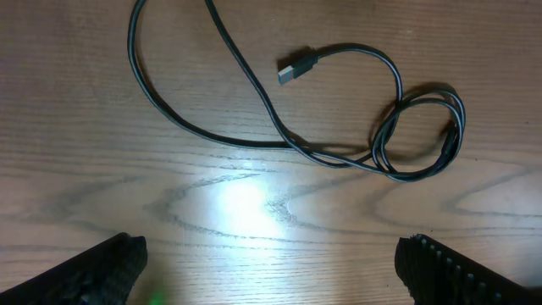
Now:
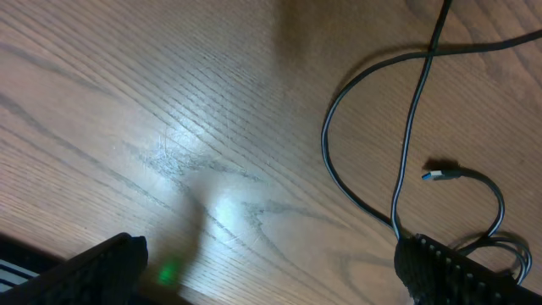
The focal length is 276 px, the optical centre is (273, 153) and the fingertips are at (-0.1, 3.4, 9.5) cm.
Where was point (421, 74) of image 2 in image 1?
out of view
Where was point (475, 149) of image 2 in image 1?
[316, 23]
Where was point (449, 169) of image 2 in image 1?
[299, 59]
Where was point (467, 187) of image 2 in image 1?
[337, 66]
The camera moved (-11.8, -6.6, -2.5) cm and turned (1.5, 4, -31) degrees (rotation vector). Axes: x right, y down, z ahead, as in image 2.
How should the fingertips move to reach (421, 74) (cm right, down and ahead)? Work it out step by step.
Match in image 1: out of view, so can't triangulate
Estimated depth ≈ 22.1 cm
Right of the camera ≈ 12.0 cm
Down from the camera ≈ -6.3 cm
From the fingertips = (right, down, depth) − fingertips = (12.0, -6.3, 22.1) − (-0.1, 3.4, 9.5) = (12.1, -9.7, 12.6) cm
Is that point where the fingertips would close? no
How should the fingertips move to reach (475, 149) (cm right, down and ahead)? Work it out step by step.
Match in image 1: (316, 23)
Lens distortion: small
Corrected for the turn = (316, 23) rotated by (-1.5, -4, 31) degrees = (354, 68)
Parallax in x = 354 − 475 = -121 px
Pixels from centre = 354 − 273 = 81 px
Depth = (focal length × move right − pixels from centre × move ahead) ÷ parallax = (276 × (-11.8) − 81 × (-2.5)) ÷ (-121) = (-3256.8 − (-202.5)) ÷ (-121) = -3054.3 ÷ (-121) = 25.2 cm
Right of the camera ≈ 18.7 cm
Down from the camera ≈ -0.3 cm
From the fingertips = (right, down, depth) − fingertips = (18.7, -0.3, 25.2) − (-0.1, 3.4, 9.5) = (18.8, -3.7, 15.7) cm
Is that point where the fingertips would close? no
